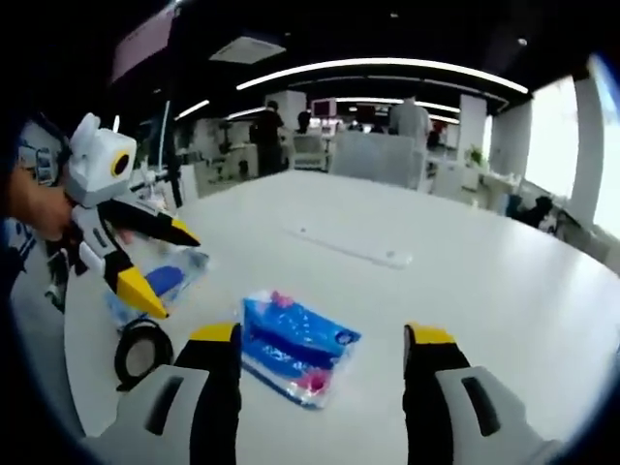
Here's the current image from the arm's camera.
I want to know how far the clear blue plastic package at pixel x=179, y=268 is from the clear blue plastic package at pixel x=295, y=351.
about 26.9 centimeters
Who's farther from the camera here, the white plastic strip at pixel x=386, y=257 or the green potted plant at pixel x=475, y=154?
the green potted plant
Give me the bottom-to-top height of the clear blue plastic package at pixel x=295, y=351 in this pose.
about 3.7 centimeters
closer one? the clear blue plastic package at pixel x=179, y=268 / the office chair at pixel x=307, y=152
the clear blue plastic package
